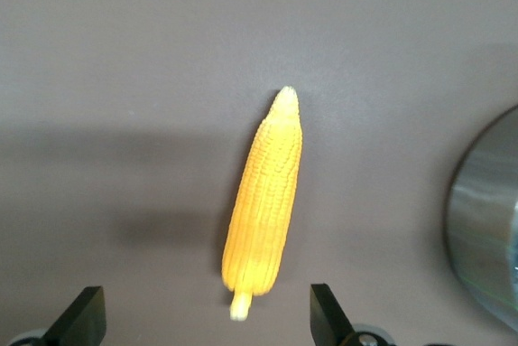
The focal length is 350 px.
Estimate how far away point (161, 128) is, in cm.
30.5
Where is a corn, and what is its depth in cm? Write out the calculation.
Location: (263, 202)
Edge pixels: (238, 319), (289, 86)
Apparent size = sqrt((289 - 238)^2 + (319 - 86)^2) = 239 px
Actual size: about 19.6 cm
Distance from the camera = focal length * actual size / apparent size = 350 * 19.6 / 239 = 28.7 cm
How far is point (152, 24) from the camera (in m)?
0.293
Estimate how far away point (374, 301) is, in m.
0.331
